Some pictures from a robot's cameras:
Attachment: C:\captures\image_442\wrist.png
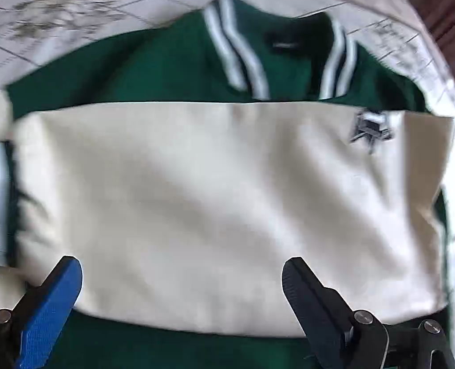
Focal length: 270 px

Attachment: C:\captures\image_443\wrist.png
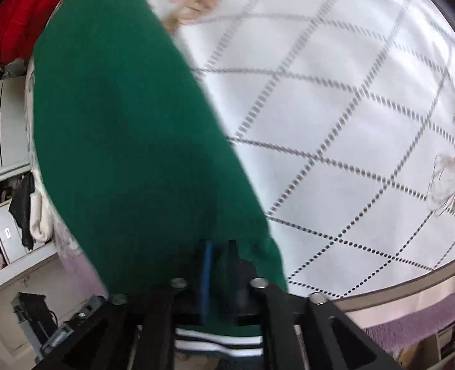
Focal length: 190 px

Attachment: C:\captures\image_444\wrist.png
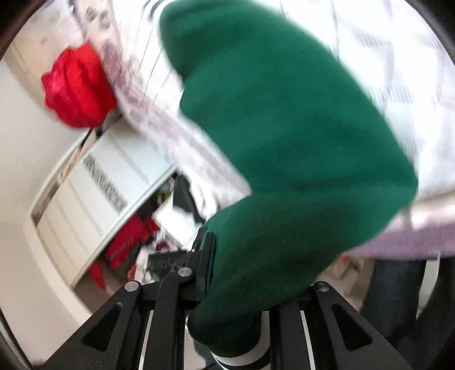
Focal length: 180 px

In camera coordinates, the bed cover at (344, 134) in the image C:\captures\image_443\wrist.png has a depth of 9.8 centimetres.
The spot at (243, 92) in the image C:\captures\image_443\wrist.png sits 11.5 centimetres from the camera.
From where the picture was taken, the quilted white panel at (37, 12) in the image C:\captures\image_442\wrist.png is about 15.6 centimetres away.
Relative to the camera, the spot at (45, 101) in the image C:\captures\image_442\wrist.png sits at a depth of 14.0 centimetres.
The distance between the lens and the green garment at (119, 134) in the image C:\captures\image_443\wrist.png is 10.3 centimetres.
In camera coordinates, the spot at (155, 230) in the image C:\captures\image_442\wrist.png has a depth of 13.6 centimetres.
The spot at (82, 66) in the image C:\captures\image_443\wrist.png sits 8.1 centimetres from the camera.
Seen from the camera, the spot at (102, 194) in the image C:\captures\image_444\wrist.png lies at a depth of 141.3 centimetres.
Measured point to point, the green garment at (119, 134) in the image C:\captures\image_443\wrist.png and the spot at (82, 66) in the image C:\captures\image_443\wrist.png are 6.0 centimetres apart.
